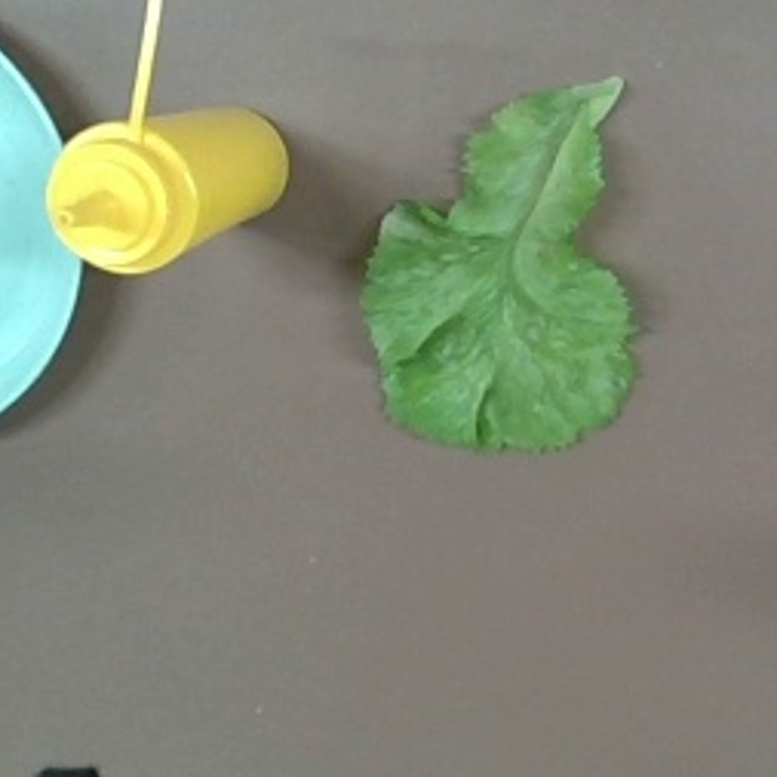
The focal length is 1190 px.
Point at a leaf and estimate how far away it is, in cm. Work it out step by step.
Location: (502, 327)
Endpoints: (489, 127), (505, 446)
Apparent span = √((505 − 489)² + (446 − 127)²) = 319 px
Real span ≈ 13.9 cm
Distance = focal length × real span ÷ apparent span = 1190 × 13.9 ÷ 319 = 51.9 cm
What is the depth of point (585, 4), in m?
0.490
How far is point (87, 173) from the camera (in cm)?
36.0
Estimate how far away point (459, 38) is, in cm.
49.4
